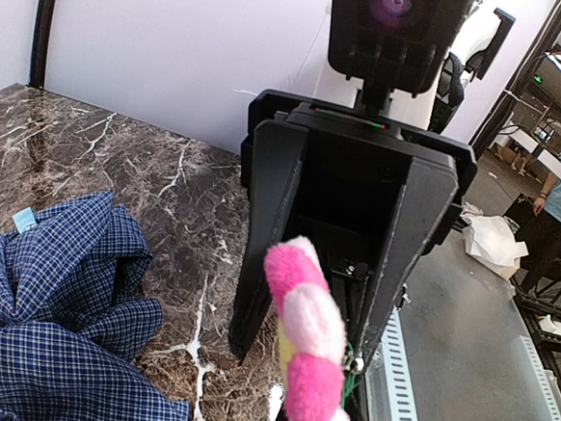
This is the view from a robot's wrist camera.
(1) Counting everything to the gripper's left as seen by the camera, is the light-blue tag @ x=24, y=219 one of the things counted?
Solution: Yes
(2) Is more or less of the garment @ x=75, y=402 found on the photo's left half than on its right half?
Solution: More
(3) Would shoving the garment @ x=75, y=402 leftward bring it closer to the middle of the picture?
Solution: No
